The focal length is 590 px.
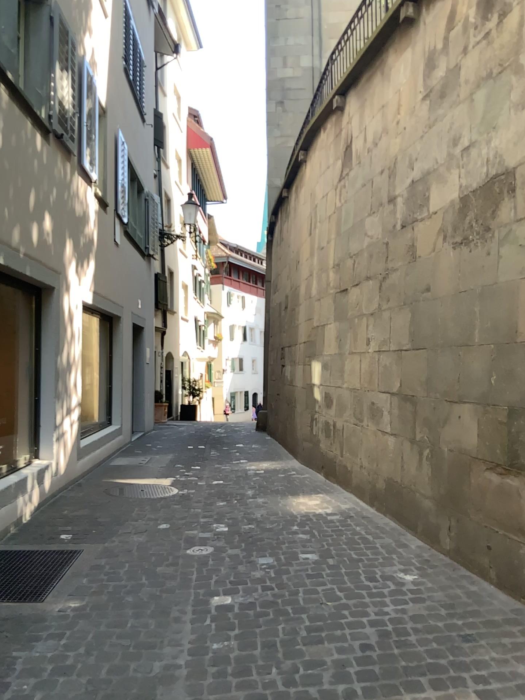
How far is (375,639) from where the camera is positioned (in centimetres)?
269

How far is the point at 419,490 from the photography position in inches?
167

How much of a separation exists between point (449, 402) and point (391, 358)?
1.04 meters

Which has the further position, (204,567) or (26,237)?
(26,237)

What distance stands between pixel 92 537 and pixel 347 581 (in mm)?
2010

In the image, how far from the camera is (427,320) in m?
4.22

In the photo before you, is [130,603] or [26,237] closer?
[130,603]

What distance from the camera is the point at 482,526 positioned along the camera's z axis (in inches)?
134

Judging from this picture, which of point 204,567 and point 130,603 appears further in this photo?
point 204,567

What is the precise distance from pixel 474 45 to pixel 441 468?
108 inches

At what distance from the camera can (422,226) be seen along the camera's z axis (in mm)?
4365

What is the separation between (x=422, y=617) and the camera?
114 inches

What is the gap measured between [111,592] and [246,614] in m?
0.85

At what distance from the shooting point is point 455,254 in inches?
152

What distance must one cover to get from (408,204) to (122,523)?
3.42 metres

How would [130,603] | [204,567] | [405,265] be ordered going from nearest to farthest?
[130,603]
[204,567]
[405,265]

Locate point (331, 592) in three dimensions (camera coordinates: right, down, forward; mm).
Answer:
(383, 1339, 3241)

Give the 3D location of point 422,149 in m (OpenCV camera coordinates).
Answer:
(1.21, -1.52, 4.43)

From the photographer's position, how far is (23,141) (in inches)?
190

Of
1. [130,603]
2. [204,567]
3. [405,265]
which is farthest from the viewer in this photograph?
[405,265]

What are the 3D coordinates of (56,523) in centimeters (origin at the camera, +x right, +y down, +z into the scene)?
(-165, 139, 471)

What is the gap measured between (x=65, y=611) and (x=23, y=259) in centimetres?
283

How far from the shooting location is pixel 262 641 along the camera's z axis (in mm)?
2717
